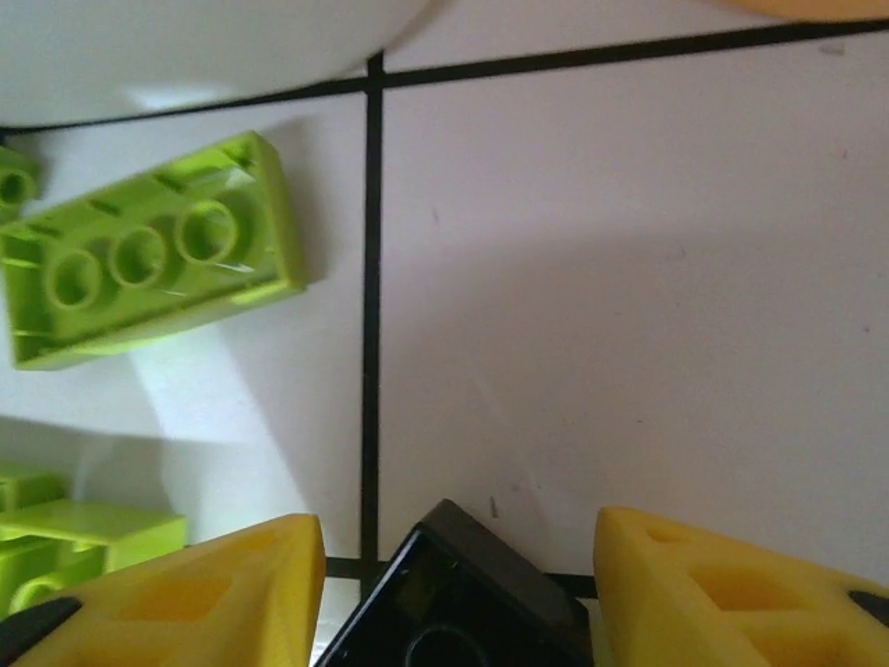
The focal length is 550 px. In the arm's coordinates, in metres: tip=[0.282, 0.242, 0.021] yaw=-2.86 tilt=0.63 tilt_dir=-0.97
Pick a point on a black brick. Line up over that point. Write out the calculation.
Black brick: pixel (459, 605)
Going straight down, the gripper lands at: (456, 542)
Gap right in the picture ≈ 0.002 m
Gap up in the picture ≈ -0.006 m
Picture right, in the arm's axes = (cos(yaw), sin(yaw)) = (cos(-2.86), sin(-2.86)) = (-0.961, -0.278)
Picture up, in the arm's axes = (-sin(yaw), cos(yaw)) = (0.278, -0.961)
Move = gap right * picture right + gap up * picture up = 0.002 * (-0.961, -0.278) + (-0.006) * (0.278, -0.961) = (-0.004, 0.005) m
New position = tip + move = (0.282, 0.242) + (-0.004, 0.005) = (0.278, 0.247) m
Distance to move = sqrt((-0.004)^2 + 0.005^2) = 0.006 m
Lined up before moving (within 0.02 m)? 0.006 < 0.02, so yes
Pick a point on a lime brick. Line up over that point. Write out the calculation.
Lime brick: pixel (146, 266)
Going straight down, the gripper lands at: (456, 542)
Gap right in the picture ≈ -0.064 m
Gap up in the picture ≈ 0.053 m
Picture right, in the arm's axes = (cos(yaw), sin(yaw)) = (cos(-2.86), sin(-2.86)) = (-0.961, -0.278)
Picture up, in the arm's axes = (-sin(yaw), cos(yaw)) = (0.278, -0.961)
Move = gap right * picture right + gap up * picture up = -0.064 * (-0.961, -0.278) + 0.053 * (0.278, -0.961) = (0.076, -0.033) m
New position = tip + move = (0.282, 0.242) + (0.076, -0.033) = (0.358, 0.209) m
Distance to move = sqrt(0.076^2 + (-0.033)^2) = 0.083 m
Lined up before moving (within 0.02 m)? 0.083 >= 0.02, so no
